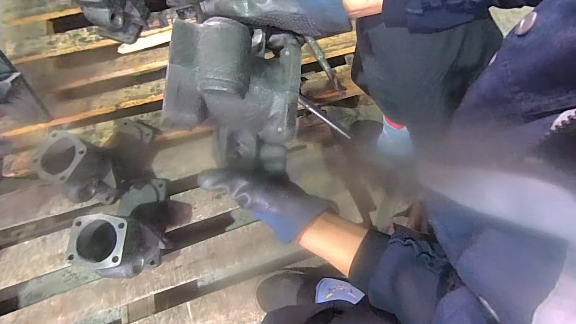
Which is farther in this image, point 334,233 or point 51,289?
point 51,289

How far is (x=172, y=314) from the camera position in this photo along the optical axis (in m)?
0.566

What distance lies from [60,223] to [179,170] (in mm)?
394

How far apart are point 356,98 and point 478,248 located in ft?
1.696

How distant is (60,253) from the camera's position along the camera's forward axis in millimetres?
606

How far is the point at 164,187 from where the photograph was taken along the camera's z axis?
624 millimetres

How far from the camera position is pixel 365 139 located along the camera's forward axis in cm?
64.7

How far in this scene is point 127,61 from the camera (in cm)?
71.7

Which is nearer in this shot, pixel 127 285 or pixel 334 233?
pixel 334 233

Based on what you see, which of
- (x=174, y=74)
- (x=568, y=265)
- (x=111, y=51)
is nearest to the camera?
(x=568, y=265)

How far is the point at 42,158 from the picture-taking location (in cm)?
51.2

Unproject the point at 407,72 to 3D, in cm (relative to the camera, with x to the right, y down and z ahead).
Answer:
(20.3, -15.3, 48.0)

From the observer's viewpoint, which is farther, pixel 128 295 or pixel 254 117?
pixel 128 295

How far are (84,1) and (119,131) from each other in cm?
29.4

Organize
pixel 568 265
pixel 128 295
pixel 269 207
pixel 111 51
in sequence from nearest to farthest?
pixel 568 265
pixel 269 207
pixel 128 295
pixel 111 51

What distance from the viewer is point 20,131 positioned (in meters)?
0.679

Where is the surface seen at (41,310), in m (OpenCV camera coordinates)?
(-0.503, 0.304, 0.574)

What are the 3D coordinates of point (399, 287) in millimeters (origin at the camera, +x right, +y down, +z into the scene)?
(107, 120, 269)

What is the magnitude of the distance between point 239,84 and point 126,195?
0.458 meters

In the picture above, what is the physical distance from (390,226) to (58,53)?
97.1 cm

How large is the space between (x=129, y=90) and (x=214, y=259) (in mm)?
459

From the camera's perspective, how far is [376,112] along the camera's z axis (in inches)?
25.87

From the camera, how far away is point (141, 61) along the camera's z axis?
721mm
